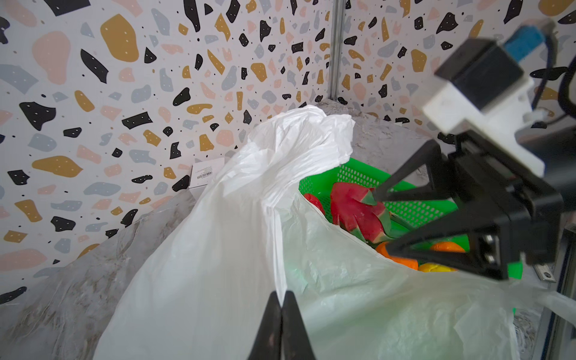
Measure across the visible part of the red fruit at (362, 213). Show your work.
True span ≈ 11.3 cm
Edge pixels: (331, 201), (390, 224)
Span in the image = sqrt((390 - 331)^2 + (224 - 201)^2) = 63 px
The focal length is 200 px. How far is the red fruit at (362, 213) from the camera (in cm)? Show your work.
Depth = focal length * true span / span in the image = 200 * 11.3 / 63 = 35.9 cm
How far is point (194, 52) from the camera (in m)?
0.454
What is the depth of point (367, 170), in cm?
42.3
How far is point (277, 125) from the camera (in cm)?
18.8
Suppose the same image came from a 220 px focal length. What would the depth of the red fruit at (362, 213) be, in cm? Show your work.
Depth = focal length * true span / span in the image = 220 * 11.3 / 63 = 39.5 cm
